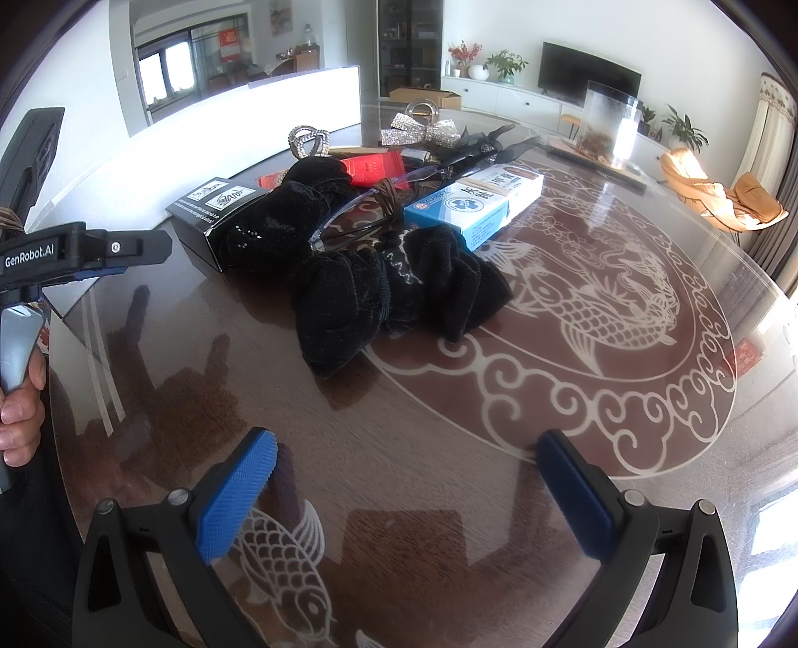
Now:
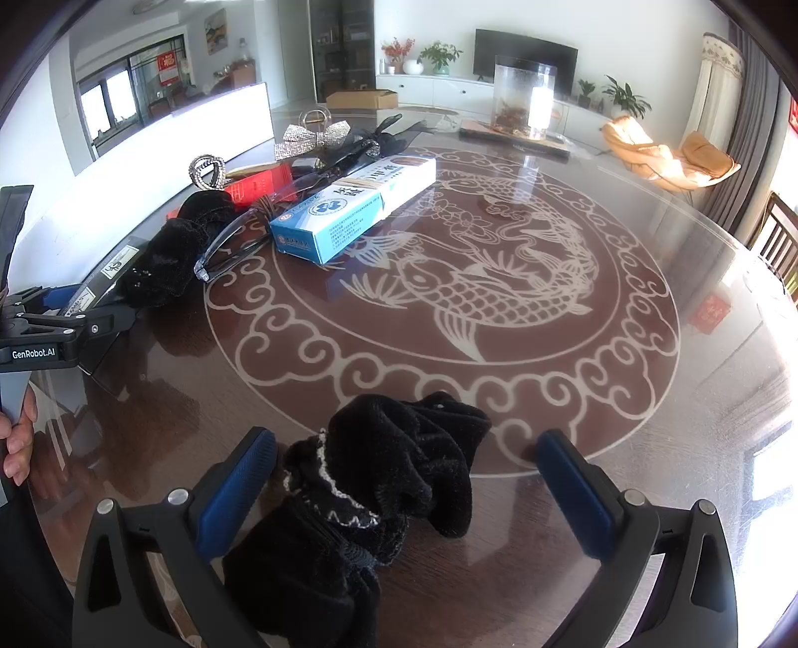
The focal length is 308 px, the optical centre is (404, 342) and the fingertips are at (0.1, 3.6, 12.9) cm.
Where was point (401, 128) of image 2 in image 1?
[517, 140]
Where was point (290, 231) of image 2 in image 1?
[430, 221]
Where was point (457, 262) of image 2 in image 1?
[573, 281]
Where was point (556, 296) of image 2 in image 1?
[651, 326]
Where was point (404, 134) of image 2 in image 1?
[517, 146]
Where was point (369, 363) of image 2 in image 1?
[510, 364]
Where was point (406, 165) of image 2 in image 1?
[521, 176]
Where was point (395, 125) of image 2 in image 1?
[506, 135]
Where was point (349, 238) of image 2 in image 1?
[482, 239]
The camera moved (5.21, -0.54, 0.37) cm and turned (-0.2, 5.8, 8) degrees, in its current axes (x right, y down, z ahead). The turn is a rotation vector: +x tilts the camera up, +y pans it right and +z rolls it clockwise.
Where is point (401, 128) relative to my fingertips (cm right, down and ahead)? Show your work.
Match in image 1: (517, 140)
Lens distortion: too large to triangulate
Estimated depth ≈ 21.9 cm
Right of the camera ≈ -0.2 cm
Down from the camera ≈ -18.5 cm
Offset = (right, down, depth) - fingertips = (-0.2, -18.5, 21.9) - (0.1, 3.6, 12.9) = (-0.3, -22.1, 9.0) cm
Would the fingertips close on that exact spot? no
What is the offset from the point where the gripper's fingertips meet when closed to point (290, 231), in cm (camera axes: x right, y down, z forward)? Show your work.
Match in image 1: (430, 221)
Lens distortion: too large to triangulate
Estimated depth ≈ 16.1 cm
Right of the camera ≈ -6.6 cm
Down from the camera ≈ -6.4 cm
Offset = (right, down, depth) - fingertips = (-6.6, -6.4, 16.1) - (0.1, 3.6, 12.9) = (-6.7, -10.0, 3.2) cm
Would the fingertips close on that exact spot? no
